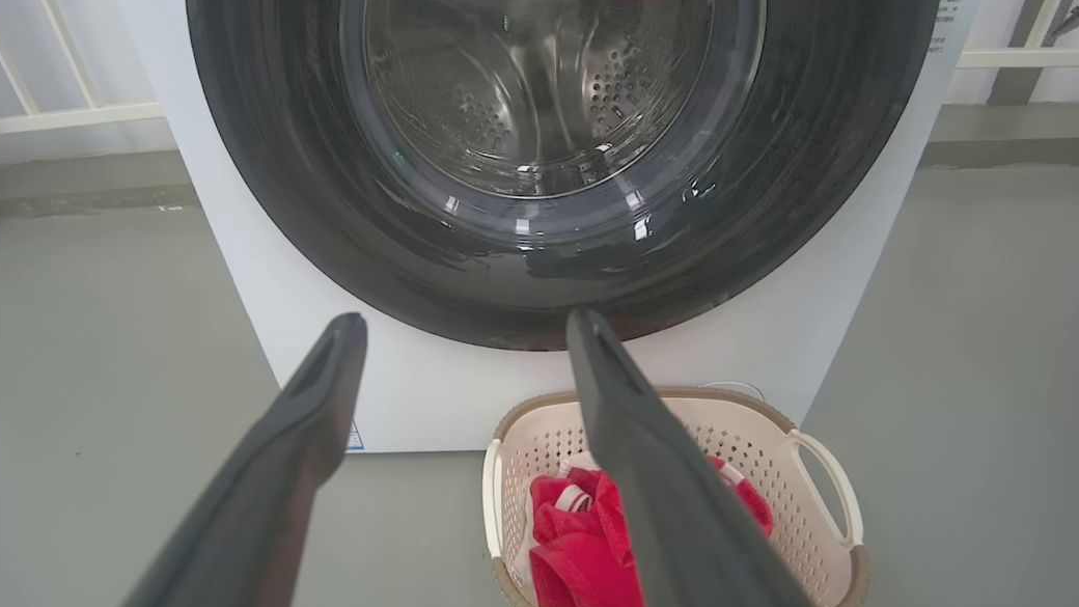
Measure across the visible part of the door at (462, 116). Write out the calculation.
True size ≈ 48.9 cm
Edges: (214, 116), (900, 116)
Size in pixels = 900 - 214 = 686 px
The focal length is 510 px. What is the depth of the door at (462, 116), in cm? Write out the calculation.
Distance = focal length · true size / size in pixels = 510 · 48.9 / 686 = 36.4 cm
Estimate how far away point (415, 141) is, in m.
0.433
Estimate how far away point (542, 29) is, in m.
0.387
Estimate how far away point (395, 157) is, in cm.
43.2
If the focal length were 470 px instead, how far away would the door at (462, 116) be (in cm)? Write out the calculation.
Distance = focal length · true size / size in pixels = 470 · 48.9 / 686 = 33.5 cm
